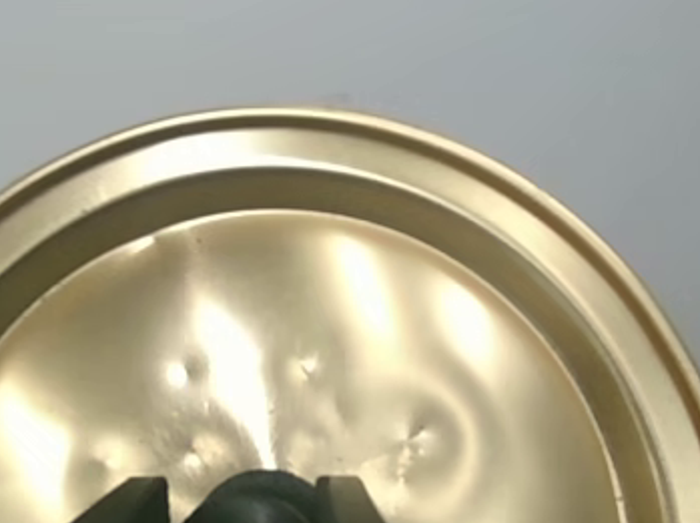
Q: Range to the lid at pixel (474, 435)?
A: Approximately 0.147 m.
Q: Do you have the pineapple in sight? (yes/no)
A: No.
